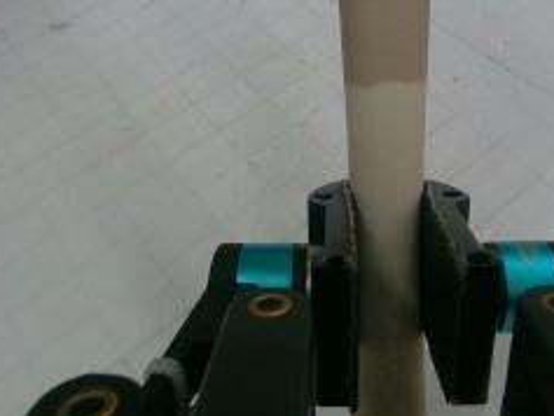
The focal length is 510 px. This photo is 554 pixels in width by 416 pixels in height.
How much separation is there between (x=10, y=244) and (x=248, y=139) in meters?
0.094

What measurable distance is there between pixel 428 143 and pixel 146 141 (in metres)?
0.111

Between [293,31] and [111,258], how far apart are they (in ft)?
0.414

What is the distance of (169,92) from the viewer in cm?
22.3

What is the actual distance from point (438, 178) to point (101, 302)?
0.120 m

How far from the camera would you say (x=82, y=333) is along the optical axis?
16.8cm

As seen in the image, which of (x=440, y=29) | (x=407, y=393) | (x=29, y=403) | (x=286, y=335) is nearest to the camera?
(x=286, y=335)

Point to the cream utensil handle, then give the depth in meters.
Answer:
(382, 101), 0.082 meters

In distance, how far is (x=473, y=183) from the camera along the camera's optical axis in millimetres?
168

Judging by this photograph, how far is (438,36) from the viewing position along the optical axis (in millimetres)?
211

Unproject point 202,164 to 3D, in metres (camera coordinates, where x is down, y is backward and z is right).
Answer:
(-0.016, -0.197, -0.028)

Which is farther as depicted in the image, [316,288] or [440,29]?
[440,29]

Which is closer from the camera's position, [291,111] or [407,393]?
[407,393]

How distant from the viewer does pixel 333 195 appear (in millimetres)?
97

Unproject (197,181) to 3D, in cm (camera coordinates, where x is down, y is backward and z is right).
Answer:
(-1.0, -19.3, -2.9)

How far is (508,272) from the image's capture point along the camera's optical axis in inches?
2.91

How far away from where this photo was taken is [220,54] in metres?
0.230

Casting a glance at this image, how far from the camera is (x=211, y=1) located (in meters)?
0.254
